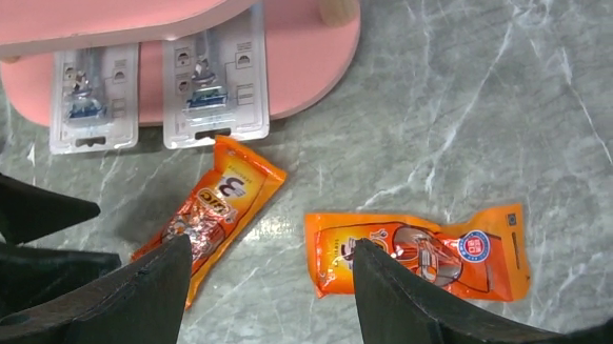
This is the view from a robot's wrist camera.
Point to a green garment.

This photo doesn't show any green garment.

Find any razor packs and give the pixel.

column 94, row 98

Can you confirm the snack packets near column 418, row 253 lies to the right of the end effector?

yes

